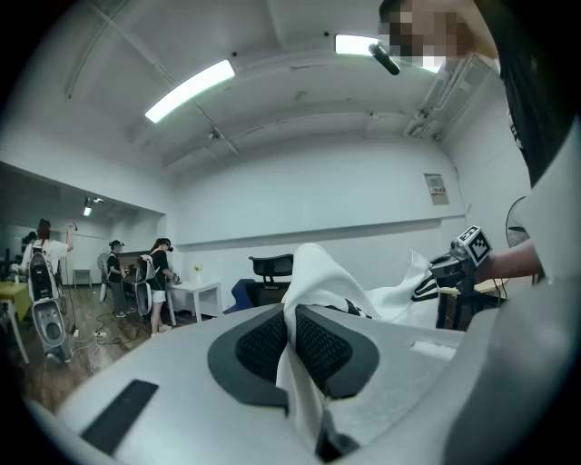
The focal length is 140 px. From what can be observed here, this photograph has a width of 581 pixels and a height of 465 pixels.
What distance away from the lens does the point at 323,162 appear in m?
1.961

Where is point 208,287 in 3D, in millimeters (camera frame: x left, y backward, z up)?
(1333, -1942, -890)

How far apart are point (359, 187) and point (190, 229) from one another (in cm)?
312.1

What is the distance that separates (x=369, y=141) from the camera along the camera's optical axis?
72.41 inches

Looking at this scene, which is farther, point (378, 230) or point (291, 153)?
point (291, 153)

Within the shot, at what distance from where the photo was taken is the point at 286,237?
2.076 m

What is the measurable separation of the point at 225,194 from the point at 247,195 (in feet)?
1.515

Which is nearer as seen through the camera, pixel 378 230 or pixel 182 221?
pixel 378 230

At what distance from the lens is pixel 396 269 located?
1672 mm

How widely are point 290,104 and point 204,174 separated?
2.093m

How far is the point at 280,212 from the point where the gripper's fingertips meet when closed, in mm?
1950

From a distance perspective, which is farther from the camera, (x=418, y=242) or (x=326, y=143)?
(x=326, y=143)

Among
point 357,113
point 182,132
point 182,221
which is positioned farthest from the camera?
point 182,221

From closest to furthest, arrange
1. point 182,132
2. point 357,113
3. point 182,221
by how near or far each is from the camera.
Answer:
point 357,113 < point 182,132 < point 182,221

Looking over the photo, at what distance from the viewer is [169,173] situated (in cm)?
236.1

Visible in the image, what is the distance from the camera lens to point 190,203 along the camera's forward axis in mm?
2449

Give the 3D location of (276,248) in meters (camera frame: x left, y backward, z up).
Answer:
(0.218, -2.093, -0.243)

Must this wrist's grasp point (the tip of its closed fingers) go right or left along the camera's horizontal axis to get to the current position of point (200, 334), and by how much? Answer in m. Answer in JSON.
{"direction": "left", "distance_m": 0.065}

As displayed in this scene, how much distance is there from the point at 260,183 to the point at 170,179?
2.289 meters

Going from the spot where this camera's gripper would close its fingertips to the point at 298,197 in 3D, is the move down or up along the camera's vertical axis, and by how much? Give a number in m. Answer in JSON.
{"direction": "up", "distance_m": 0.575}

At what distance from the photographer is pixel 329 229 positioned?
1869 millimetres

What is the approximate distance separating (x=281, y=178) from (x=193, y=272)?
8.148ft

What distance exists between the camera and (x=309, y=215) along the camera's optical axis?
6.317 feet

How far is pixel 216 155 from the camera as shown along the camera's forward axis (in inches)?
89.24

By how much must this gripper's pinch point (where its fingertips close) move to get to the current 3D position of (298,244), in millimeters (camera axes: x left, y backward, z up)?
(-106, -1919, -127)

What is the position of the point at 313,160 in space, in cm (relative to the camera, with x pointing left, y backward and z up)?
(-36.4, -199.8, 114.4)

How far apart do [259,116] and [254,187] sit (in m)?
1.176
